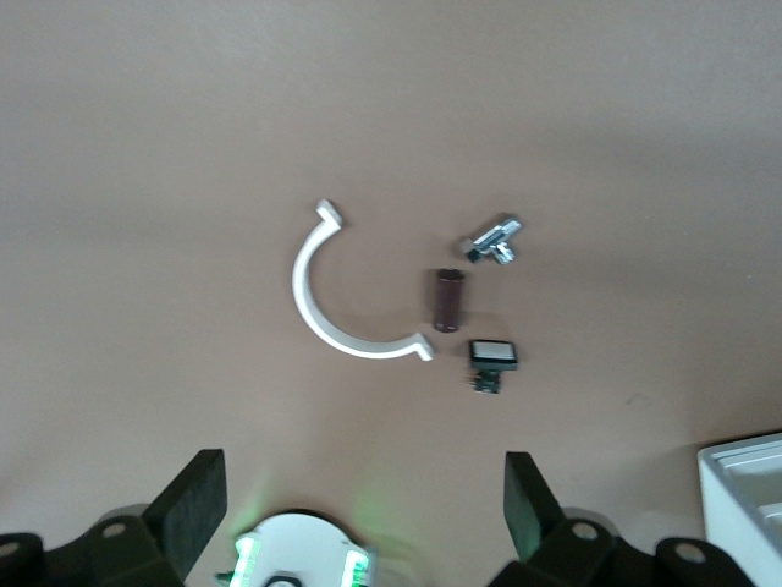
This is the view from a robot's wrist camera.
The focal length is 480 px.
Operator question: how far should I jog the arm left/right and up/down to center on the brown cylinder? (Unit: millimeters)

Right: 64 mm; up: 55 mm.

Distance from the jaw tips to the brown cylinder along the approach axis? (Unit: millimeters)

~315 mm.

